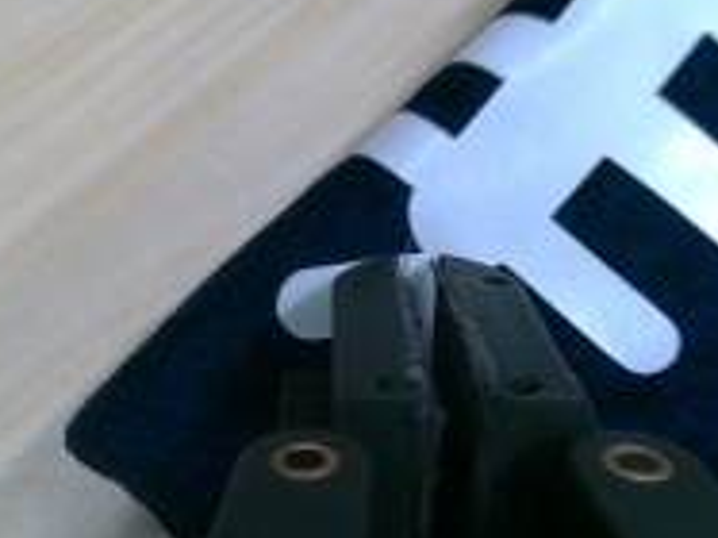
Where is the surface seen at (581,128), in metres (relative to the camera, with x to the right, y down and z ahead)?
(0.040, -0.025, 0.150)

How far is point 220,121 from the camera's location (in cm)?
15.8

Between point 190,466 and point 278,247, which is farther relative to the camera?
point 278,247

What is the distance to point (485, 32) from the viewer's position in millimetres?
165

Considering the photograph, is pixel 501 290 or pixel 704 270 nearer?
pixel 501 290

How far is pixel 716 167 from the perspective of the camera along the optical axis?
0.499 ft

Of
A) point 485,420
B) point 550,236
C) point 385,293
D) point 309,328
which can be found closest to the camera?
point 485,420

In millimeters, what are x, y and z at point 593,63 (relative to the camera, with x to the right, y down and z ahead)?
(44, -38, 157)

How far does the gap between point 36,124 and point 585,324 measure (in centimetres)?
10.4

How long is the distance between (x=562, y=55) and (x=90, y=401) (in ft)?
0.34

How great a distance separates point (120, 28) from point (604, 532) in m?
0.14

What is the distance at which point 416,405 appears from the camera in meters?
0.08

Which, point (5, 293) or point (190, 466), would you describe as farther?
point (5, 293)

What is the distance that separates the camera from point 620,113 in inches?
6.01

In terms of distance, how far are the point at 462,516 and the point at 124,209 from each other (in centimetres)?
9.0

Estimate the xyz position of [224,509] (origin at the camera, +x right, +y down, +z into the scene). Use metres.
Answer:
(-0.011, 0.019, 0.065)

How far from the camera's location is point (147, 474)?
10.4cm

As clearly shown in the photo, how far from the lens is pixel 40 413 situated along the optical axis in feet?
0.42

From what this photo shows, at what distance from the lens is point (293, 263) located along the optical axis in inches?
4.98

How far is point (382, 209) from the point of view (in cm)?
13.5

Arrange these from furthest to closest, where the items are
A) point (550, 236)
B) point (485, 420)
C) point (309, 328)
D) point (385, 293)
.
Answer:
point (550, 236) → point (309, 328) → point (385, 293) → point (485, 420)

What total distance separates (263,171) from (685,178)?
76 millimetres
